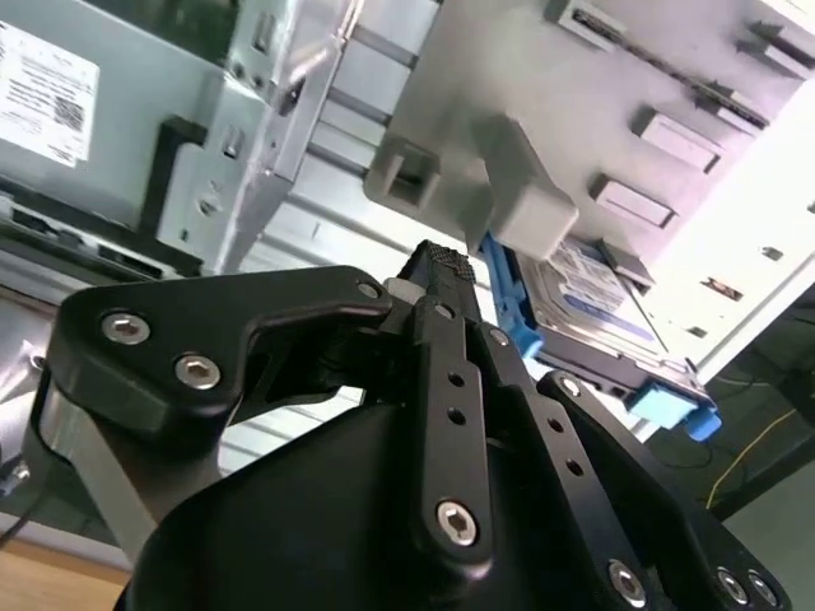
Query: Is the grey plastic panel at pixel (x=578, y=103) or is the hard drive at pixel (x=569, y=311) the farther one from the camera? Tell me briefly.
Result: The grey plastic panel.
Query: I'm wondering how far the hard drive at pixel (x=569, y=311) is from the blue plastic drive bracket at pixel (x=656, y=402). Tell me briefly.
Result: Straight line: 61 millimetres.
